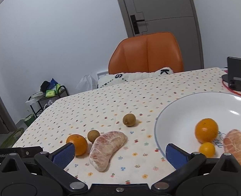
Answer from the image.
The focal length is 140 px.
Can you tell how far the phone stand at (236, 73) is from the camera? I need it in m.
0.315 metres.
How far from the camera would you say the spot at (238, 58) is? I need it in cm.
31.8 centimetres.
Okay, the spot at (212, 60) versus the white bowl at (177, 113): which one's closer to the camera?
The white bowl at (177, 113).
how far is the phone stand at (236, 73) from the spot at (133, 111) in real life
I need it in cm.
32.5 centimetres.
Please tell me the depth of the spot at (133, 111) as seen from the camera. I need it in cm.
35.1 centimetres.
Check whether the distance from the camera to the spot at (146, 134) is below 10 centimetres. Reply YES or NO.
NO.
